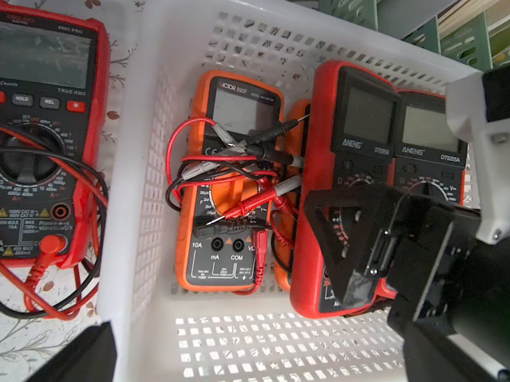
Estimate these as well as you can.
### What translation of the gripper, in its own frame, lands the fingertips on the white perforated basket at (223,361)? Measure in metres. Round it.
Using the gripper's own axes, the move from the fingertips to the white perforated basket at (223,361) is 0.02 metres to the left, 0.13 metres down and 0.07 metres forward.

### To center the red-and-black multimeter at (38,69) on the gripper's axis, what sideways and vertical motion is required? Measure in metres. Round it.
Aligning the claw with the red-and-black multimeter at (38,69) in gripper coordinates takes 0.15 metres to the left and 0.05 metres up.

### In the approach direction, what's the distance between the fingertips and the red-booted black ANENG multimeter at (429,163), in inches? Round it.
Something like 8 inches.

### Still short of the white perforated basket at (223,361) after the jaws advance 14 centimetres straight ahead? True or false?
False

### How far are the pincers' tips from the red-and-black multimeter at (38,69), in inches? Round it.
My estimate: 9 inches.

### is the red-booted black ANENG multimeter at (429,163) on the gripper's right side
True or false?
True

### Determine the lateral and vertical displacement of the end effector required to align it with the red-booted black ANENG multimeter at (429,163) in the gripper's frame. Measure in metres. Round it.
You'd move 0.17 metres to the right and 0.05 metres down.

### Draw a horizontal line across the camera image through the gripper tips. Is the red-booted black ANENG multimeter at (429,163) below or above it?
In the camera image, the red-booted black ANENG multimeter at (429,163) is above the gripper tips.

